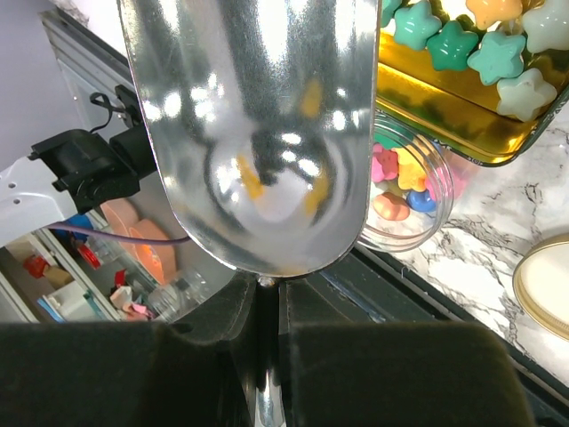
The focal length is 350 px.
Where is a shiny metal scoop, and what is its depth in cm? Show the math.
Location: (255, 89)
Opposite edges: (151, 138), (371, 138)
Apparent size = 371 - 151 = 220 px
Actual size: about 5.6 cm
Depth = focal length * actual size / apparent size = 350 * 5.6 / 220 = 8.9 cm
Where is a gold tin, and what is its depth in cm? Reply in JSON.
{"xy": [447, 104], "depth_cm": 18.2}
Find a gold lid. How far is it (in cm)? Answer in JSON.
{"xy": [544, 306], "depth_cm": 23.3}
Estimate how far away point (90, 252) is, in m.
0.794
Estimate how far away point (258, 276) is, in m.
0.110
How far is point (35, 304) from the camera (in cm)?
198.5
